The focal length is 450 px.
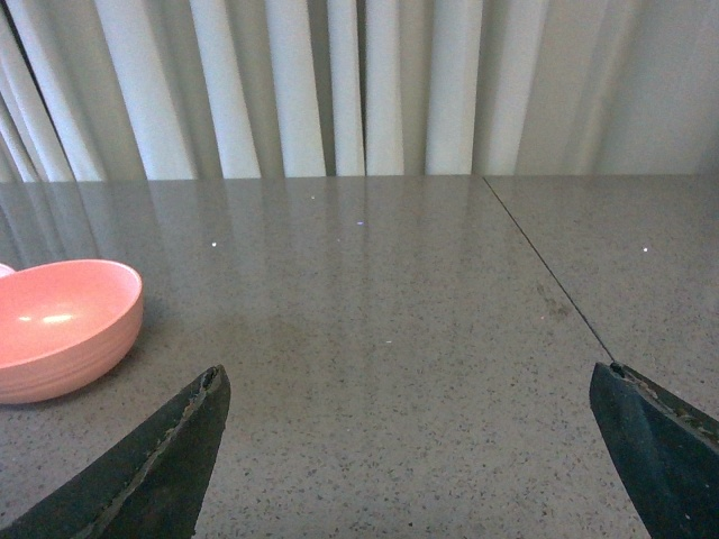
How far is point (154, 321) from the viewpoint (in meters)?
0.383

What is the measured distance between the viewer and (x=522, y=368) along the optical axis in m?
0.326

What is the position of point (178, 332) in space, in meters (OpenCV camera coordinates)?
(-0.151, 0.048, 0.370)

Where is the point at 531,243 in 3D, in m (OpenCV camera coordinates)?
(0.194, -0.036, 0.505)

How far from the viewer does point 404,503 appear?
0.237 metres

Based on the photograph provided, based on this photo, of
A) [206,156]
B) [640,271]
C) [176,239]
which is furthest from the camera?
[206,156]

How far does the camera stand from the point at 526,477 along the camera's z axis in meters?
0.248

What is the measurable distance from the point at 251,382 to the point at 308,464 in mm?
82

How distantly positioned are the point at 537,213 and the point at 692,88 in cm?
34.4

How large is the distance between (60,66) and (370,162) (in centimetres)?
47.3

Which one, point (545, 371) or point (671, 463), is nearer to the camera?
point (671, 463)

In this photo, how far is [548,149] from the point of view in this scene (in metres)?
0.719

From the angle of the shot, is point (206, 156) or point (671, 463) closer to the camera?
point (671, 463)

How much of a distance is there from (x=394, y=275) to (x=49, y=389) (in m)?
0.293

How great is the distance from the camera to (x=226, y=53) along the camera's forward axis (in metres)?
0.632

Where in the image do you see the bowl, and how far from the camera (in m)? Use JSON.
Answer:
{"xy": [55, 325], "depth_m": 0.360}

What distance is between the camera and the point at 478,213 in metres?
0.581

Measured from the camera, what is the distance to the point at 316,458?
0.261m
